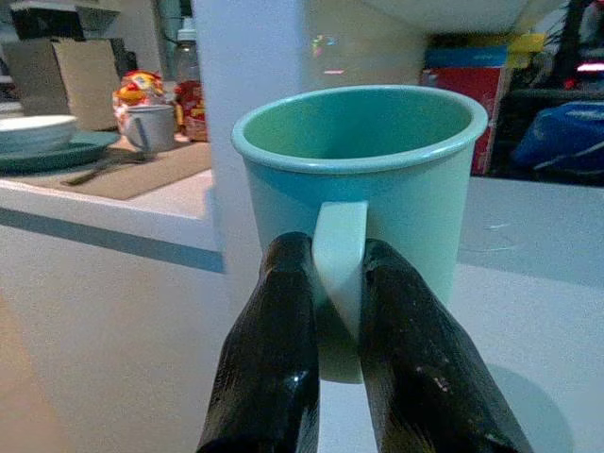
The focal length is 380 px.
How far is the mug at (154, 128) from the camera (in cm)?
66.7
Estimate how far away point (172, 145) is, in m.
0.735
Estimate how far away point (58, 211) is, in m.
0.510
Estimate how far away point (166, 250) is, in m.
0.449
